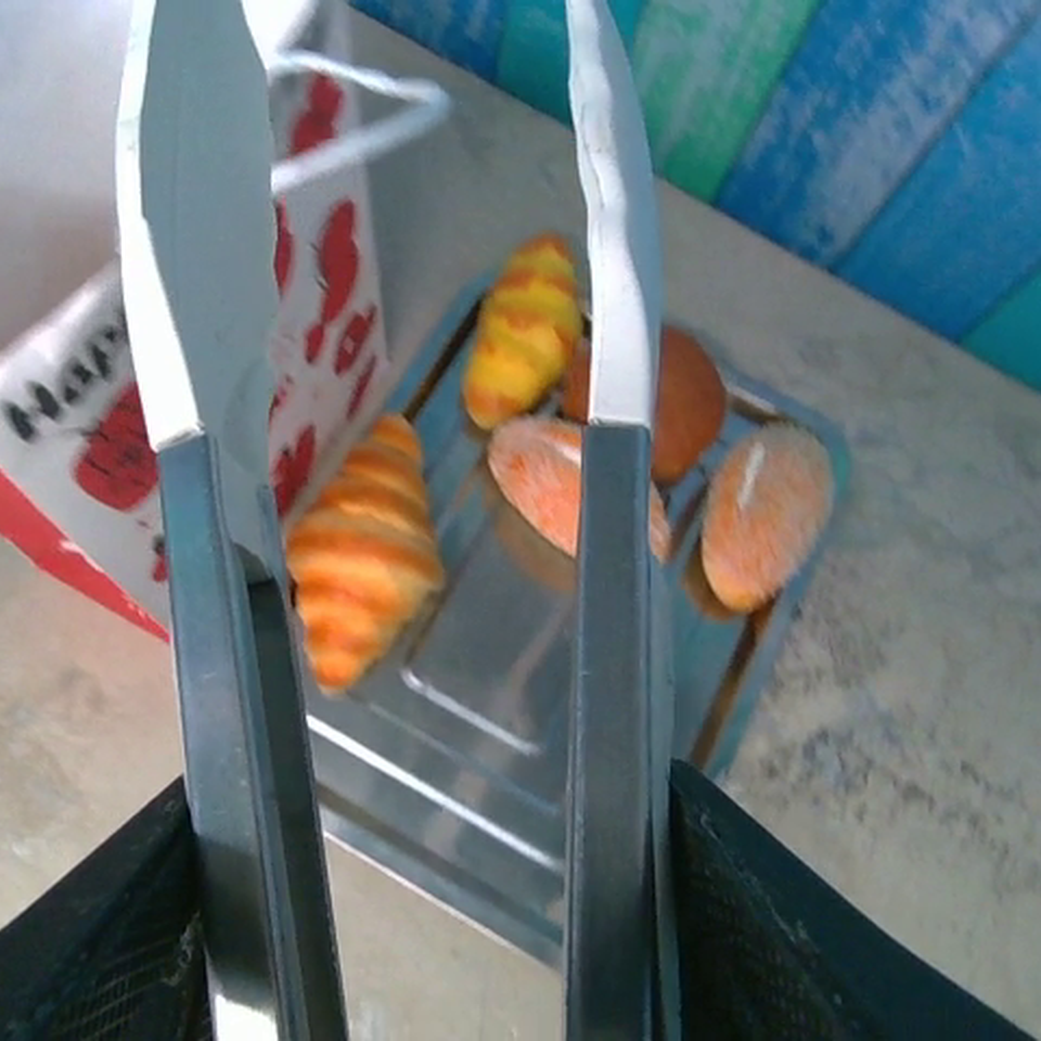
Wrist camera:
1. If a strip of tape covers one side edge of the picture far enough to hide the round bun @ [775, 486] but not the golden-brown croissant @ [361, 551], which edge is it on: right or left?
right
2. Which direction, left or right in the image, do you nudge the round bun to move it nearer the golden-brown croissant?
left
